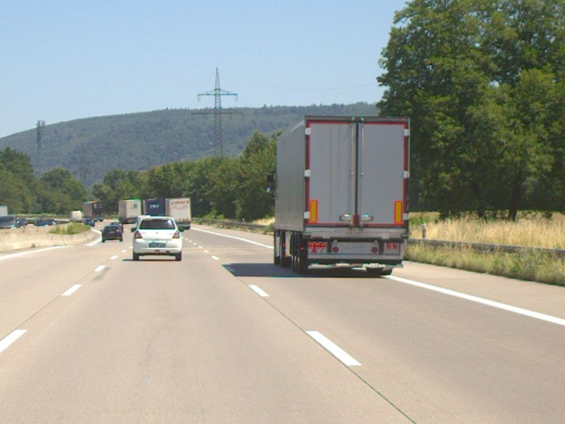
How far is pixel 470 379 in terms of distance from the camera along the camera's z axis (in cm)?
1899

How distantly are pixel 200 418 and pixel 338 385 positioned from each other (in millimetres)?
3269

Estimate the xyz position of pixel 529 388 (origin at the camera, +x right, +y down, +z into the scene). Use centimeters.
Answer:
(216, 153, 1806)

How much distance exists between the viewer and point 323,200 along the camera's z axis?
49.5 meters

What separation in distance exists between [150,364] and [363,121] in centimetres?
2980

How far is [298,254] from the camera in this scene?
60.2m

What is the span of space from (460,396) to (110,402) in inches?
120

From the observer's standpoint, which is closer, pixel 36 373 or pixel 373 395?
pixel 373 395

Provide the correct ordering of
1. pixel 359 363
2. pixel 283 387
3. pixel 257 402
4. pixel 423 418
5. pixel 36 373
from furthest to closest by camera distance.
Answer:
pixel 359 363
pixel 36 373
pixel 283 387
pixel 257 402
pixel 423 418

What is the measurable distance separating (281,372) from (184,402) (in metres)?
3.34

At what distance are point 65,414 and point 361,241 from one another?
3466 cm

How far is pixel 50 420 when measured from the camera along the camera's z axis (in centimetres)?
1500

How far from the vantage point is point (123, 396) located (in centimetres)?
1702

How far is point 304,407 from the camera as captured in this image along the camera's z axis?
1622cm

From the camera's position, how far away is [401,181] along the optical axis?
163ft

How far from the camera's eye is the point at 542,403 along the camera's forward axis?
1680 centimetres

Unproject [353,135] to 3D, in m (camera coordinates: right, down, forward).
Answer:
(1.73, -1.83, 49.74)

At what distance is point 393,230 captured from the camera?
49790 mm

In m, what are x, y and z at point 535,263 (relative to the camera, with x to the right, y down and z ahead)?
(6.24, 1.26, 51.06)

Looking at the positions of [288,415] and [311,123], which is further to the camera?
[311,123]

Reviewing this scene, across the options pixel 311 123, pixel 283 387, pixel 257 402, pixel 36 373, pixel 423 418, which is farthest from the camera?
pixel 311 123

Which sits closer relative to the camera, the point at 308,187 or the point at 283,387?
the point at 283,387

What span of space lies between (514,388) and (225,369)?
129 inches
